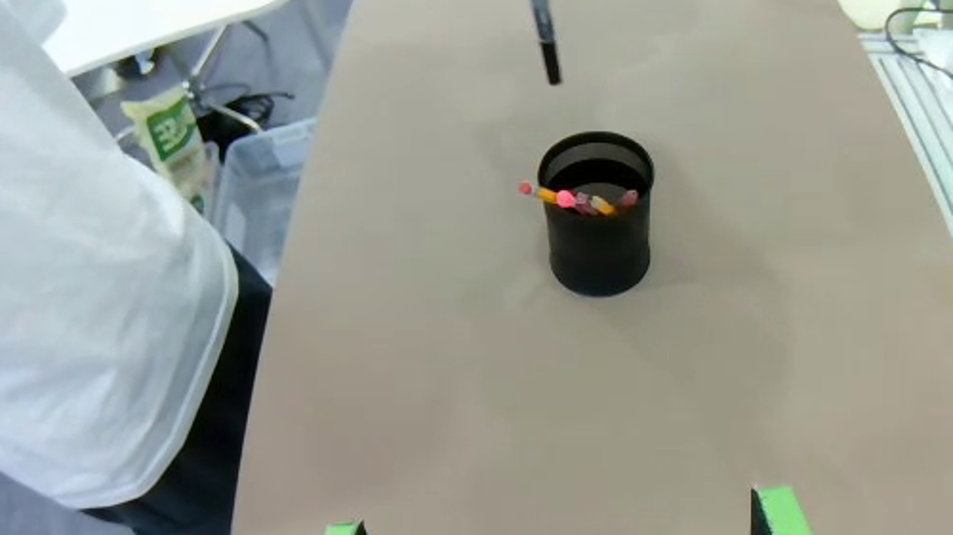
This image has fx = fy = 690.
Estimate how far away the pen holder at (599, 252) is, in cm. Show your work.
True size ≈ 12.5 cm
Edge pixels: (595, 132), (595, 296)
Size in pixels = 296 - 132 = 164 px
Depth = focal length * true size / size in pixels = 690 * 12.5 / 164 = 52.6 cm
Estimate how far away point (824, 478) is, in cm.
45.0
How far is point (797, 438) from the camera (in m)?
0.468
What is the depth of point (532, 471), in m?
0.475
